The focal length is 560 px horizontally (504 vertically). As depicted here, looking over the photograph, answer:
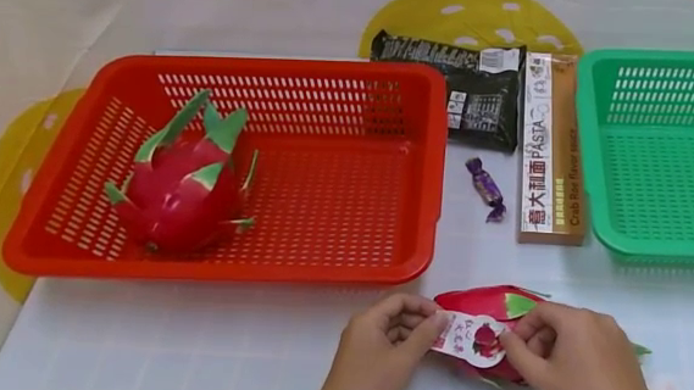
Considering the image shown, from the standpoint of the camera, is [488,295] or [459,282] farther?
[459,282]

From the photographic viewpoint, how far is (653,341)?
0.49 metres

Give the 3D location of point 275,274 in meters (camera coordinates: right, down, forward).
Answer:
(-0.066, 0.086, 0.585)

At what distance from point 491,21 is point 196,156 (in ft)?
1.23

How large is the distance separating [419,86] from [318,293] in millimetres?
250

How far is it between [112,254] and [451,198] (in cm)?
33.8

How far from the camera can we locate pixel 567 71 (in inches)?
25.18

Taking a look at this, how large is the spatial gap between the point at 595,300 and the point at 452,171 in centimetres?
22.4

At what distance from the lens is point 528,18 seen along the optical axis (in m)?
0.65

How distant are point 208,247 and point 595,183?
390 mm

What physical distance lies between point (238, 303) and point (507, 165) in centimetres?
32.0

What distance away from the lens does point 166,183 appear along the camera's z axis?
556 millimetres

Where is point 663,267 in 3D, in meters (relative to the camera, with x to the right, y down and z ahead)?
(0.318, 0.083, 0.521)

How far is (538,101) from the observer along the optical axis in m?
0.63

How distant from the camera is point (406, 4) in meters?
0.69

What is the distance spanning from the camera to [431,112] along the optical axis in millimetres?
547

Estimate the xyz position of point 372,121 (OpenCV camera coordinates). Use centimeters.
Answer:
(2.9, -9.2, 64.8)

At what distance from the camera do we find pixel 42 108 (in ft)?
2.10

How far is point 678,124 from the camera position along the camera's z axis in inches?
23.91
